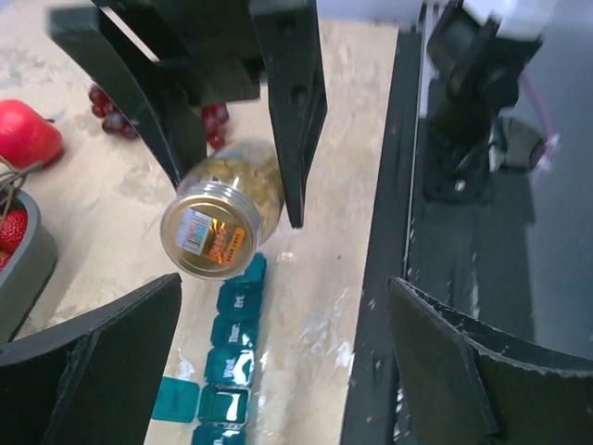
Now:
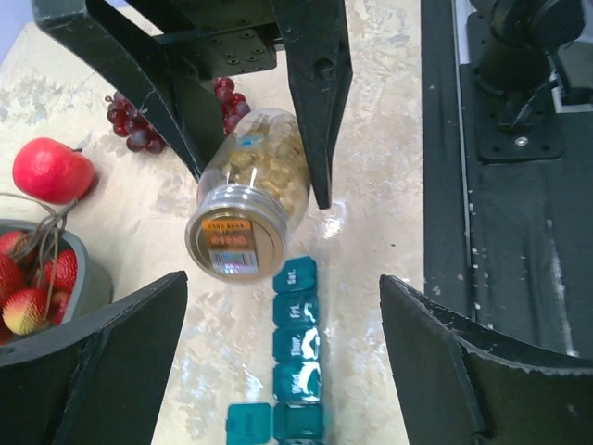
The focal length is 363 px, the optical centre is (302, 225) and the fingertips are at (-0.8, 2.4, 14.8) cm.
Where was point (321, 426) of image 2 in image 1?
[246, 413]
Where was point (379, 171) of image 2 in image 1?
[337, 192]
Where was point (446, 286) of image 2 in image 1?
[381, 300]
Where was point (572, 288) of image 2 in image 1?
[485, 313]
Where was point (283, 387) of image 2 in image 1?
[214, 372]
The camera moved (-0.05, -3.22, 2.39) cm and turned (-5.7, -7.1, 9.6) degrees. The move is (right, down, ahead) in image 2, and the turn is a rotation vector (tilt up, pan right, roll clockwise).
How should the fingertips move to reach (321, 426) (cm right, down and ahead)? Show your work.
Same point in image 1: (246, 413)
Lens distortion: small
With the camera's turn undone = (246, 413) rotated by (5.7, 7.1, -9.6) degrees = (320, 371)
Disparity in y = 371 - 426 = -55 px
Pixels from centre = 371 - 225 = 146 px
Depth = (focal length · move down - pixels from centre · move ahead) / disparity = (363 · (-3.22) - 146 · 2.39) / (-55) = (-1168.86 - 348.94) / (-55) = -1517.8 / (-55) = 27.6 cm
Right of the camera ≈ 1.5 cm
Down from the camera ≈ 15.5 cm
Offset = (right, down, depth) - fingertips = (1.5, 15.5, 27.6) - (-0.8, 2.4, 14.8) = (2.3, 13.1, 12.8) cm
Is that point where the fingertips would close? no
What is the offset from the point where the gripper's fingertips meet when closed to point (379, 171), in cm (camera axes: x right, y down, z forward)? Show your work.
Same point in image 1: (337, 192)
Lens distortion: small
With the camera's turn undone = (337, 192) rotated by (5.7, 7.1, -9.6) degrees = (375, 145)
Disparity in y = 145 - 171 = -26 px
Pixels from centre = 145 - 225 = -80 px
Depth = (focal length · move down - pixels from centre · move ahead) / disparity = (363 · (-3.22) - (-80) · 2.39) / (-26) = (-1168.86 - (-191.2)) / (-26) = -977.66 / (-26) = 37.6 cm
Right of the camera = (x - centre x) · depth / focal length = (379 - 302) · 37.6 / 363 = 8.0 cm
Down from the camera = (y - centre y) · depth / focal length = (171 - 225) · 37.6 / 363 = -5.6 cm
Offset = (right, down, depth) - fingertips = (8.0, -5.6, 37.6) - (-0.8, 2.4, 14.8) = (8.8, -8.0, 22.8) cm
Is that point where the fingertips would close? no
